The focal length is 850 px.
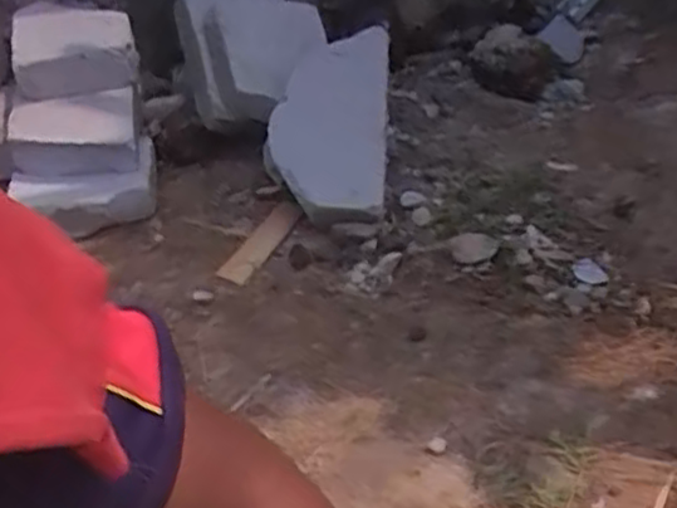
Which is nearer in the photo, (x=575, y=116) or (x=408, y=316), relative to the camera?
(x=408, y=316)

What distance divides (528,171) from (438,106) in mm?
207

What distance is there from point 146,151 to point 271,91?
0.257 m

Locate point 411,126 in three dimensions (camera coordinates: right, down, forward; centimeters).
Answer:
(13.7, -24.0, 160.0)

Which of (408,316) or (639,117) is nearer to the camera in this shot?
(408,316)

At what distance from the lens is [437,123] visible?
1580 millimetres

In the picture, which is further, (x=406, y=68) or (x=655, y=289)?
(x=406, y=68)

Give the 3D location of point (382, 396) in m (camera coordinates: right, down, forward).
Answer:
(0.054, 0.176, 1.048)

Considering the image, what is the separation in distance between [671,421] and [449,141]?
69.5 cm

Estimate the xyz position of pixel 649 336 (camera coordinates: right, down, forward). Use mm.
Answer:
(412, 109, 1130)

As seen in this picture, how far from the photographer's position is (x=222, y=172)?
5.112 feet

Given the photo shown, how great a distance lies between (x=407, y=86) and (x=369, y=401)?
2.649 feet

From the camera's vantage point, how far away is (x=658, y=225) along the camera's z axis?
1357mm

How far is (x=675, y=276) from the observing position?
48.12 inches

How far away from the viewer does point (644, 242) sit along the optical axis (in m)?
1.273

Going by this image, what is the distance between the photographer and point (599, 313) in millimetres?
1175

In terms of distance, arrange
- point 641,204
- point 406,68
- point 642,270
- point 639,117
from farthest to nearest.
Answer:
1. point 406,68
2. point 639,117
3. point 641,204
4. point 642,270

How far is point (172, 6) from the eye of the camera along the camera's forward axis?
1628 millimetres

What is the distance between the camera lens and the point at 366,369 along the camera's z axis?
1094 millimetres

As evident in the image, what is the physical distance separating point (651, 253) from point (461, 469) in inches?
19.91

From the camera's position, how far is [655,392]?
1.052 meters

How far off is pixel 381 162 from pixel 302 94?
0.639 feet

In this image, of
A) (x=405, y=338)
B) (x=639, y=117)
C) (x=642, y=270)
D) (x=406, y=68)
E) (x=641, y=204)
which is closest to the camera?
(x=405, y=338)
